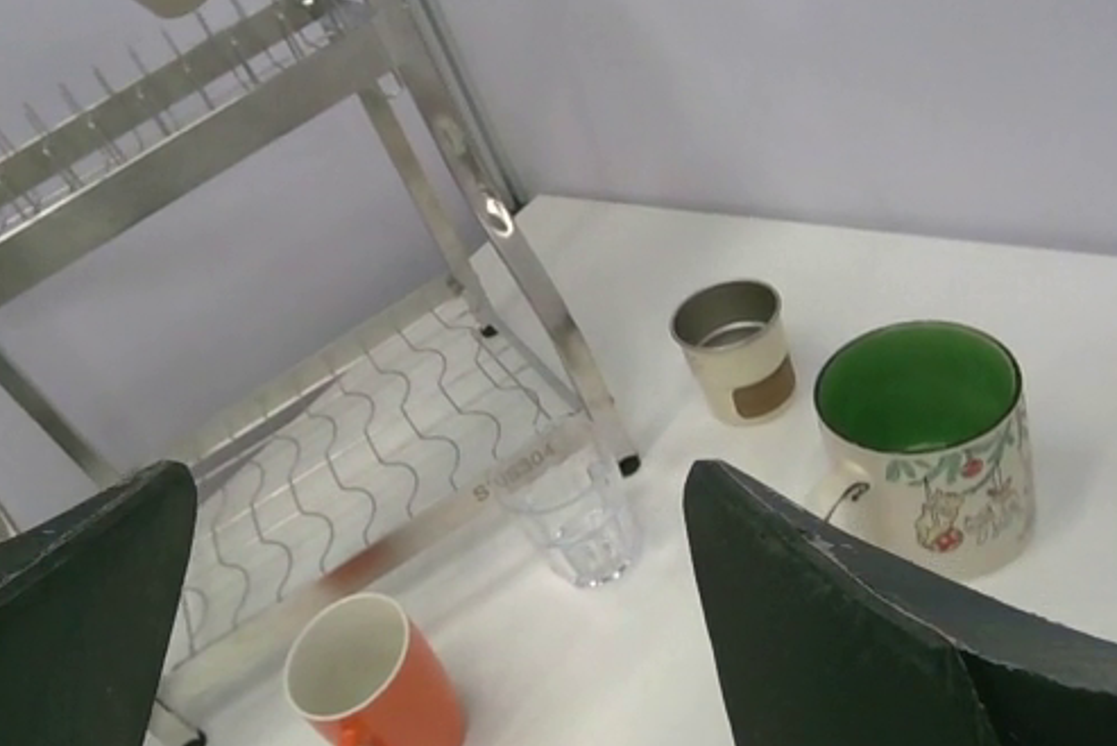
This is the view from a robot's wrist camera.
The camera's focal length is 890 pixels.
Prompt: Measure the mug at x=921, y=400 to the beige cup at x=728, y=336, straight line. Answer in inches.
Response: Around 6.1 in, point to point.

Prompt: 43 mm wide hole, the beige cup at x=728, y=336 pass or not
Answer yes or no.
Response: No

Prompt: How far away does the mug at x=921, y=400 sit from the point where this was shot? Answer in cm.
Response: Roughly 52.5 cm from the viewpoint.

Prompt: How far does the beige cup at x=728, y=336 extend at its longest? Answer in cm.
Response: Estimated 10.2 cm.

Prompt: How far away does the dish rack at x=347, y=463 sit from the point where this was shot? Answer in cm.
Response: About 73.9 cm.

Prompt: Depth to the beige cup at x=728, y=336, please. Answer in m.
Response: About 0.652 m from the camera.

